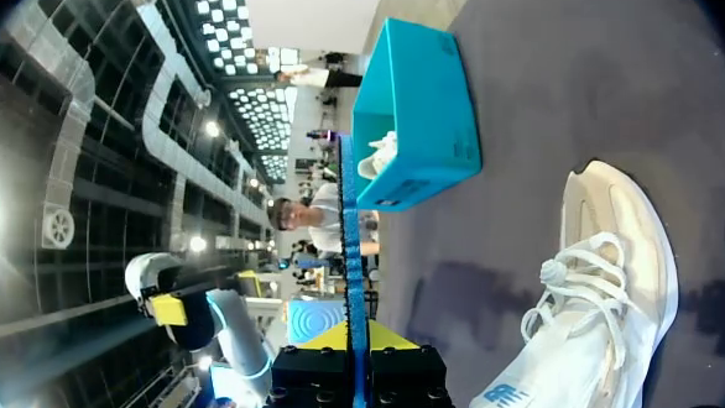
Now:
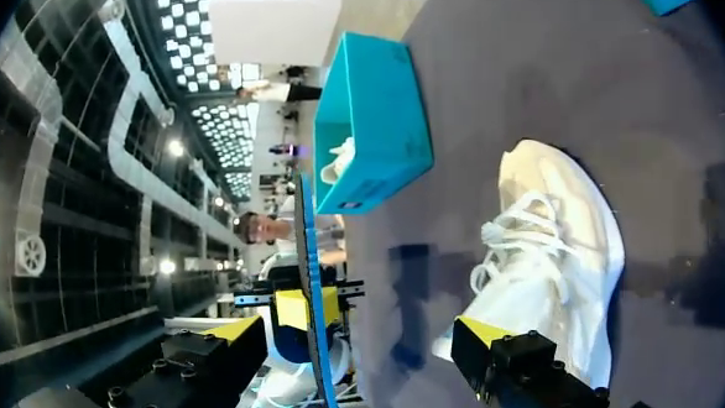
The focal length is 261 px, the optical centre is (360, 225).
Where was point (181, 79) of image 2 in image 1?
[218, 62]
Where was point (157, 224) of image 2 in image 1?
[190, 202]
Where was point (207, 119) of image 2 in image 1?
[244, 101]
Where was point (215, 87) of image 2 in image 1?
[253, 70]
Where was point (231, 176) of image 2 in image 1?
[268, 158]
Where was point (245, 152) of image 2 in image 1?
[282, 135]
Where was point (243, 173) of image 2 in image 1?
[279, 156]
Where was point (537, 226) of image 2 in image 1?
[603, 272]
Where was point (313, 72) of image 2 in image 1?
[353, 59]
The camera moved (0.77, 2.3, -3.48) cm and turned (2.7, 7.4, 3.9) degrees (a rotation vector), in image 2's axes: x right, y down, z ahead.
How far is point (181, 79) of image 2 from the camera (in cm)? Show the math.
Same point in image 1: (218, 62)
Lens distortion: too large to triangulate
Depth by eye ~ 480.6 cm
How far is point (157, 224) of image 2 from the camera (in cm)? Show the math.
Same point in image 1: (190, 202)
Lens distortion: too large to triangulate
Depth by eye ~ 507.0 cm
